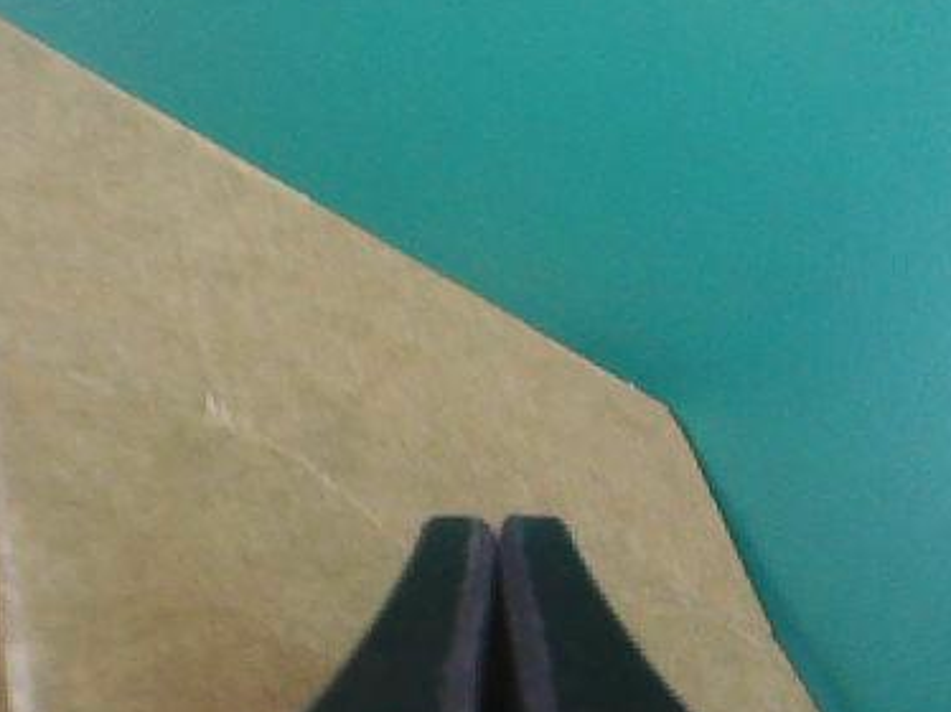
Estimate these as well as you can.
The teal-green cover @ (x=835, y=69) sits 18.2 cm from the gripper's fingertips.
